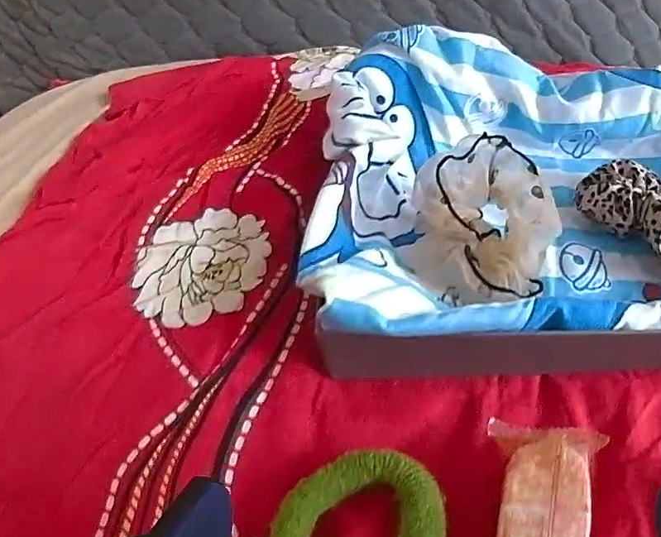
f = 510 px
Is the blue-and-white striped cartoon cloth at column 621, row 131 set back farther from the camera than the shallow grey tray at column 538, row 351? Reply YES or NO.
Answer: YES
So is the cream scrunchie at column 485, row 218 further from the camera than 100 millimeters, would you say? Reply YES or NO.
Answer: YES
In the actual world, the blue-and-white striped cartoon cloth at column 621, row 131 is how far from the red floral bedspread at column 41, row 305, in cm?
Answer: About 42.1 centimeters, straight-line.
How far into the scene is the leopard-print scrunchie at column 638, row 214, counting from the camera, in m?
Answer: It's about 0.274 meters away.
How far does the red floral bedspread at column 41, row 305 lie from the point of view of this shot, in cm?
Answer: Roughly 28.1 centimeters from the viewpoint.
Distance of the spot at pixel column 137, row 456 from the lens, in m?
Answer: Around 0.220 meters.
